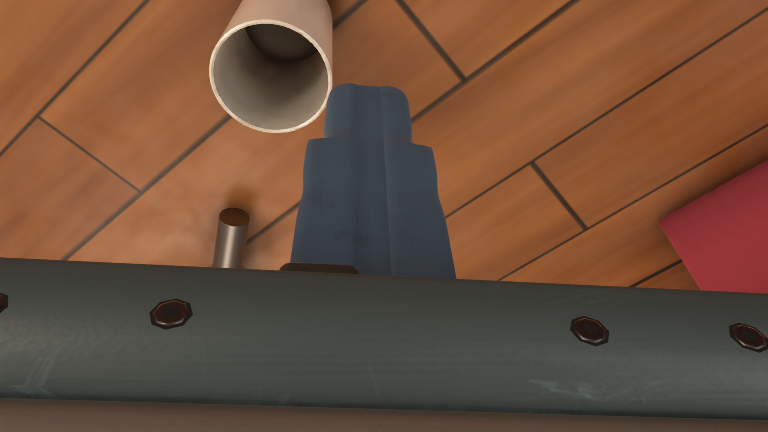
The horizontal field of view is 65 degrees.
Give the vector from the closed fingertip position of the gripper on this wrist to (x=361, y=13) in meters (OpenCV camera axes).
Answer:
(-0.005, -0.063, 0.104)

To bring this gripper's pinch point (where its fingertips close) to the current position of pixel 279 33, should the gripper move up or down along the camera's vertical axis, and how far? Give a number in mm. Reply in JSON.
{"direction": "up", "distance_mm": 55}

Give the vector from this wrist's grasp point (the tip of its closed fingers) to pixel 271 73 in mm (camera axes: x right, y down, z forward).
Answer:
(-44, -36, 103)

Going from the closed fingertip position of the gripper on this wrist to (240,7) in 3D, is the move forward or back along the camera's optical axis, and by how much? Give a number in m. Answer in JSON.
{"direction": "forward", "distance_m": 0.070}

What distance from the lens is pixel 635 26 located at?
0.896 feet

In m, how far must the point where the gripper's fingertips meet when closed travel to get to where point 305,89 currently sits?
0.098

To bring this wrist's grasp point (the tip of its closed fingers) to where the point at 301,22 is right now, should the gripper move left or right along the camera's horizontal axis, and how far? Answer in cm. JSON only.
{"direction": "left", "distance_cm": 2.4}

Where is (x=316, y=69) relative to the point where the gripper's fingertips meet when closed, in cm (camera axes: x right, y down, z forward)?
(-2.4, -3.7, 9.7)

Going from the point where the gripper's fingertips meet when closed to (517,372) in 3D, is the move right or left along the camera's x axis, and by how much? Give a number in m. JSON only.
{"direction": "right", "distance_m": 0.020}

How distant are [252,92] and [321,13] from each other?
0.042 metres

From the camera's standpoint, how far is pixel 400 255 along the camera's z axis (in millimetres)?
101

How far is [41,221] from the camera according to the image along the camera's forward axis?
0.328 m

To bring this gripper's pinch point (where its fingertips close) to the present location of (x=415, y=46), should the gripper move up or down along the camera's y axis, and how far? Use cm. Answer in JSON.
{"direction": "up", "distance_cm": 5.1}

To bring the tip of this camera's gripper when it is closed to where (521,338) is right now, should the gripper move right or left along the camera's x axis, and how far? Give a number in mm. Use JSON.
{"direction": "right", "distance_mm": 21}

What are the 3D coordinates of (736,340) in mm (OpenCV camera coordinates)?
(44, 16, 76)

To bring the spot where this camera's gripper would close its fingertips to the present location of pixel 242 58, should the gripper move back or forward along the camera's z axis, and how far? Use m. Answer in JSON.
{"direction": "forward", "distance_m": 0.092}

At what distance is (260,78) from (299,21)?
0.166ft

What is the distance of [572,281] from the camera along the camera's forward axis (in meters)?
0.370

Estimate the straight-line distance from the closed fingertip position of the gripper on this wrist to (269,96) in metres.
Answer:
0.100

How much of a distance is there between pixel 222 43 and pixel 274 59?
0.219ft
